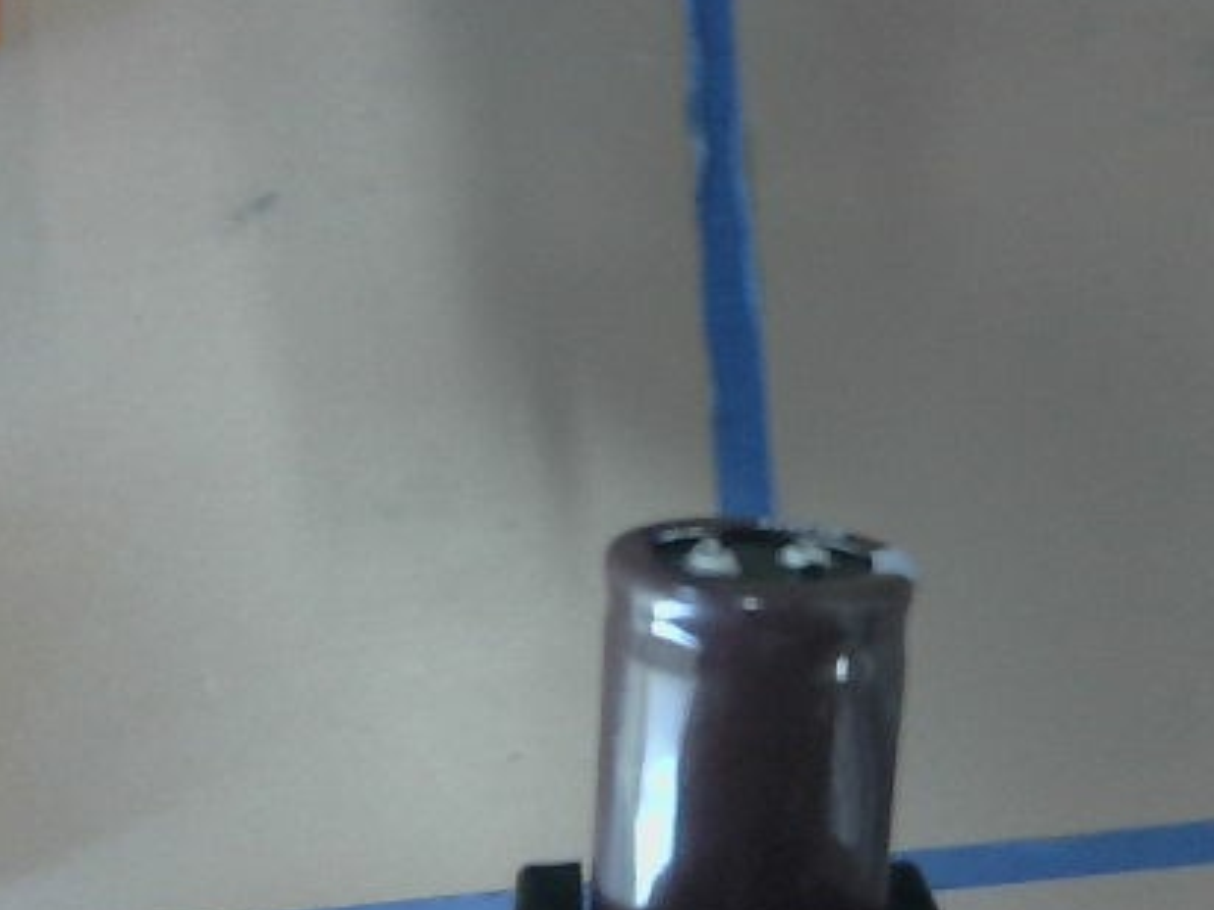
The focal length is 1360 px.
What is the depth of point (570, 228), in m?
0.244
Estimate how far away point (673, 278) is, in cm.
24.6
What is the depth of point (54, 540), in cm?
25.6
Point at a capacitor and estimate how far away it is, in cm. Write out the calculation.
Position in the image: (755, 634)
Endpoints: (598, 810), (887, 824)
Size in pixels = sqrt((887 - 598)^2 + (824 - 810)^2) = 289 px
Physical size: about 2.8 cm
Distance = focal length * physical size / size in pixels = 1360 * 2.8 / 289 = 13.2 cm
